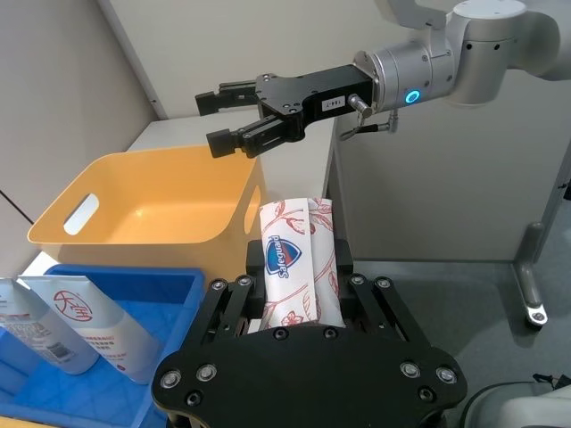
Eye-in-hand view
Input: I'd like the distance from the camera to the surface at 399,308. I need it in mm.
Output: In camera coordinates, the surface at 399,308 has a depth of 141mm.
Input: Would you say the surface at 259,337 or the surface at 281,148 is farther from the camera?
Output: Comparing the surface at 281,148 and the surface at 259,337, the more distant object is the surface at 281,148.
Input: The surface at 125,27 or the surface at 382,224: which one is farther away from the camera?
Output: Between the surface at 125,27 and the surface at 382,224, the one lying at greater depth is the surface at 382,224.
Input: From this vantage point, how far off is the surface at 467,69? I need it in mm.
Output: From the lens, the surface at 467,69 is about 313mm away.
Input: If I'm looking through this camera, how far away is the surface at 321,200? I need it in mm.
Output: Along the camera's viewing axis, the surface at 321,200 is 168mm out.
